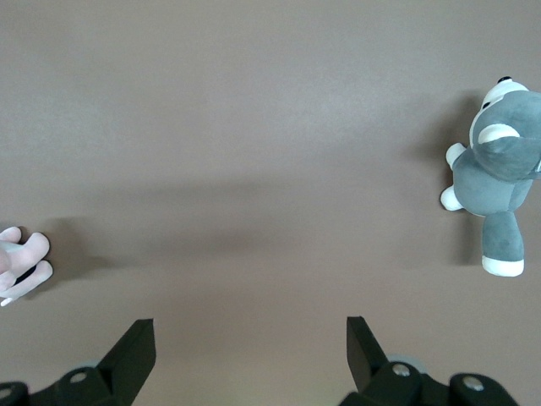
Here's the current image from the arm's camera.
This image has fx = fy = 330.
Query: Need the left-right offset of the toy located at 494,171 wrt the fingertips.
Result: 0.309 metres right.
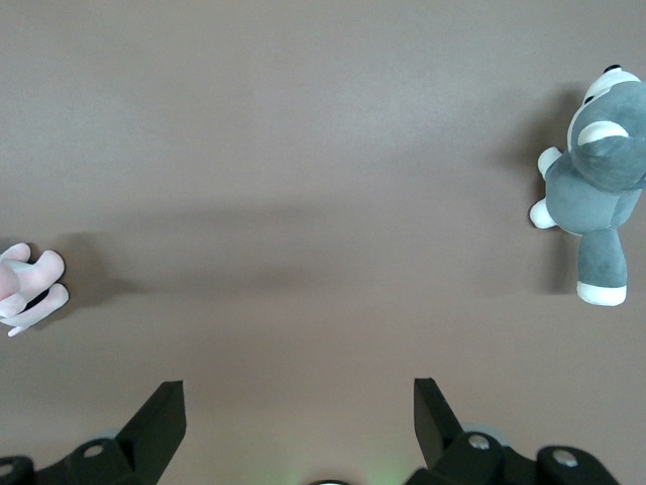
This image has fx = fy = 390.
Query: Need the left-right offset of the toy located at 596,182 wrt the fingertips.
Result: 0.319 metres right.
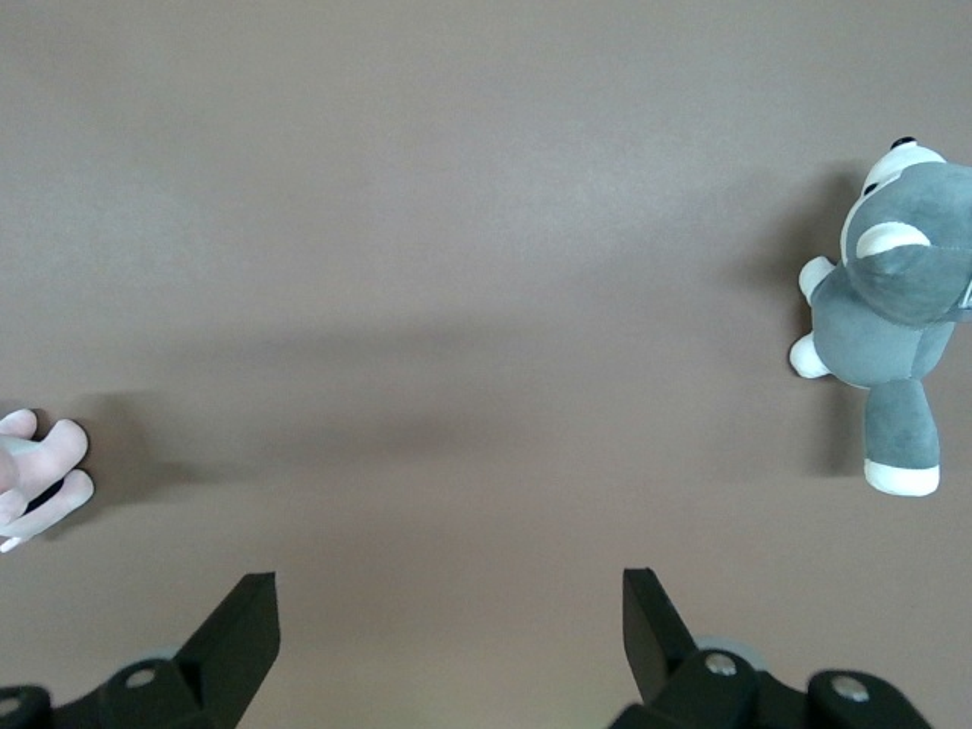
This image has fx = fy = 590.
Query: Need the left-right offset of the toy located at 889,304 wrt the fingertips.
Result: 0.307 metres right.
